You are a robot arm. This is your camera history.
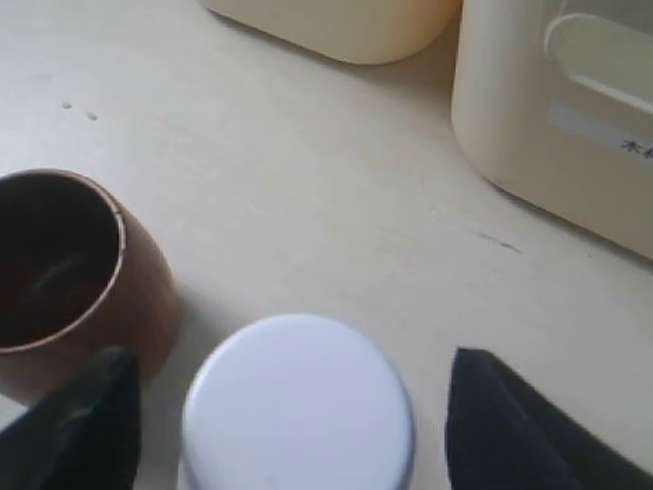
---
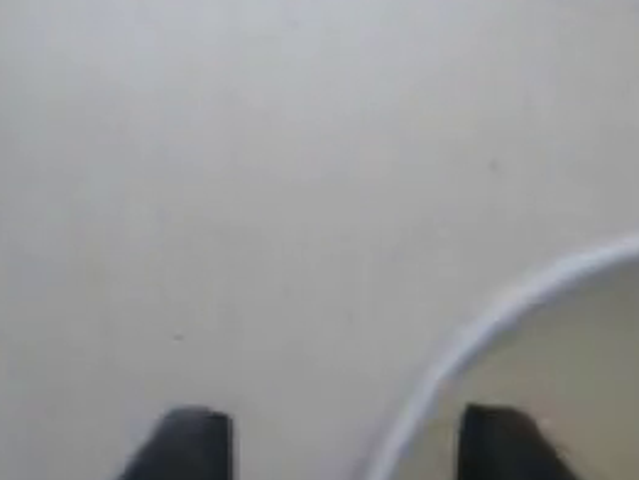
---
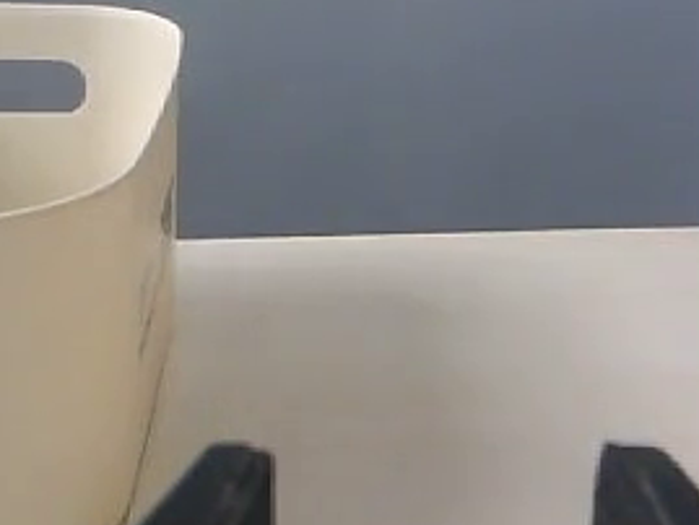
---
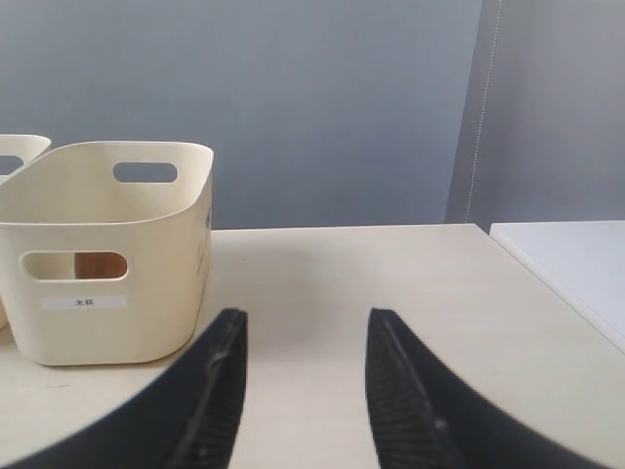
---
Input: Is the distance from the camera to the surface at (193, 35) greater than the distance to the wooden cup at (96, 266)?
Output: Yes
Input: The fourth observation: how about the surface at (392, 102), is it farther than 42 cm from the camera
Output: Yes
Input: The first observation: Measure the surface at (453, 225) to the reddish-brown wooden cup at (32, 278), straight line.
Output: 17.8 cm or so.
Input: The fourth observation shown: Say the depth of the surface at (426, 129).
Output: 105.3 cm, roughly.
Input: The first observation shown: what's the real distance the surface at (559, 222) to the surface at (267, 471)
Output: It comes to 23.3 cm.
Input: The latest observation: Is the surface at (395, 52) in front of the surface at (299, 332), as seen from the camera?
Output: No
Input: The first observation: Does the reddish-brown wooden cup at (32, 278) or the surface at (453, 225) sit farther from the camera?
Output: The surface at (453, 225), it's more distant.
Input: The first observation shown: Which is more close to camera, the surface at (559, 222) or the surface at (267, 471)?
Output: It's the surface at (267, 471).
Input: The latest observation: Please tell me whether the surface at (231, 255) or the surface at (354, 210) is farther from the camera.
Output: The surface at (354, 210) is further away.
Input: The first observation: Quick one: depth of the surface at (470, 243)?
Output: About 30.3 cm.
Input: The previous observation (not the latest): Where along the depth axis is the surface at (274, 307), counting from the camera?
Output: Estimated at 65.0 cm.
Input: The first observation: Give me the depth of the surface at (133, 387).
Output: It's 11.3 cm away.
